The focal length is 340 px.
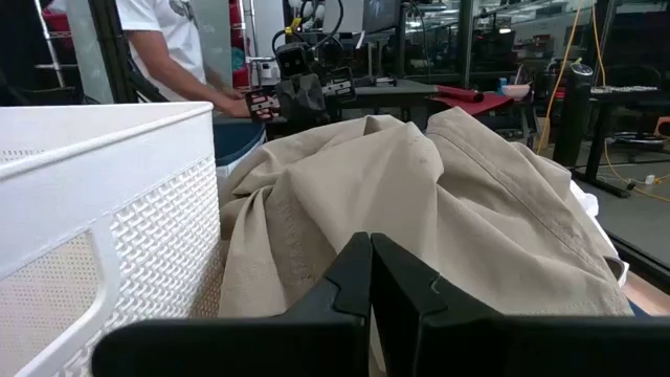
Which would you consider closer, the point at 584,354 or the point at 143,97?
the point at 584,354

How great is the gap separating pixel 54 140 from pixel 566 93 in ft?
9.085

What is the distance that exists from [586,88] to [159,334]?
280.0 centimetres

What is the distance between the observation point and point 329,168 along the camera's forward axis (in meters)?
0.203

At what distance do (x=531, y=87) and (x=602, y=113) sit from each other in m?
0.760

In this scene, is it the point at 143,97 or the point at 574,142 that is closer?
the point at 143,97

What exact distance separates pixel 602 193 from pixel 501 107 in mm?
1429

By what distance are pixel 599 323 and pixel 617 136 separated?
5.493 m

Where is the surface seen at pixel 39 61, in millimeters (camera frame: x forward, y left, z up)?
(2434, 2172, 917)

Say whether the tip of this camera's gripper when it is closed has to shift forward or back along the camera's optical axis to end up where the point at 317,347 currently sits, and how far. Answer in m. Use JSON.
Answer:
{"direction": "back", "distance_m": 0.075}

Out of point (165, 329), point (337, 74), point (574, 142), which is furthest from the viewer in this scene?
point (574, 142)

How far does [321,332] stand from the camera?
0.112 ft

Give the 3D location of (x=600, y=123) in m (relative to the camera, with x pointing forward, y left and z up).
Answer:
(2.917, -2.240, 0.567)

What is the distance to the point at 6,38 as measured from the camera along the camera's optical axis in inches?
89.21

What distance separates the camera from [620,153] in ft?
13.313

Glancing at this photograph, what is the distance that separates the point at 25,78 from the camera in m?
2.391

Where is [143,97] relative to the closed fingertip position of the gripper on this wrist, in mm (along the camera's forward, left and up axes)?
(582, 413, 204)

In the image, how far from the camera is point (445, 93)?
9.334 feet

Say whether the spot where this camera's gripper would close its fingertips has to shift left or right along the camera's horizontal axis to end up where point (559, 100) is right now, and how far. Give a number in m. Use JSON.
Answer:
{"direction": "right", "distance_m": 1.659}

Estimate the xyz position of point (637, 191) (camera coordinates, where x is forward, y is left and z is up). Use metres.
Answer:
(2.984, -2.616, -0.021)

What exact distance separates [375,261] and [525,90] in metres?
3.039

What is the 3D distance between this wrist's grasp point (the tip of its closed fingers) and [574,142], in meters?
2.764

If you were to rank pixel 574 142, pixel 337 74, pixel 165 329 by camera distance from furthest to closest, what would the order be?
pixel 574 142
pixel 337 74
pixel 165 329

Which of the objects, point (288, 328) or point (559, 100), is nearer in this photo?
point (288, 328)

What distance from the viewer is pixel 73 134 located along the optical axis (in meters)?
0.199

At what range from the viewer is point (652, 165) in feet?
11.789

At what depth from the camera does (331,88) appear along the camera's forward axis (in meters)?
0.574
